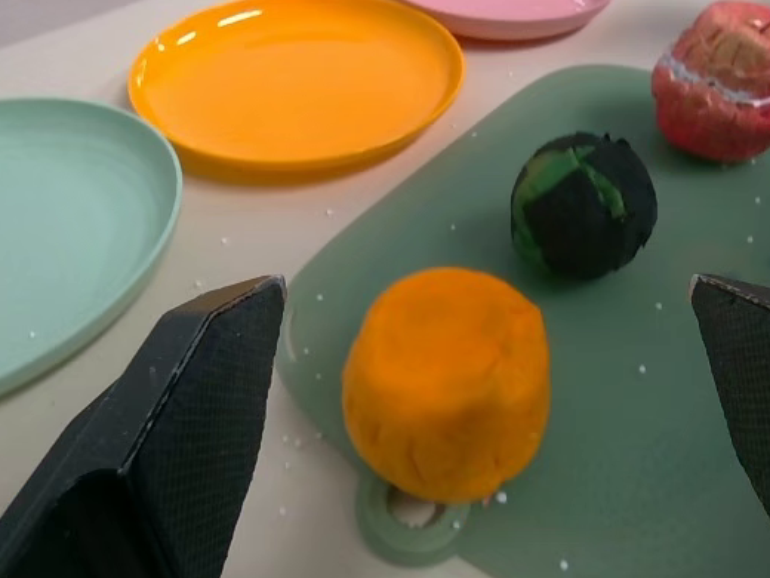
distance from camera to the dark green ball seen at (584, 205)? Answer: 22.0 cm
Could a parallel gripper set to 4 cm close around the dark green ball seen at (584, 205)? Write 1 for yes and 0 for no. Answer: 0
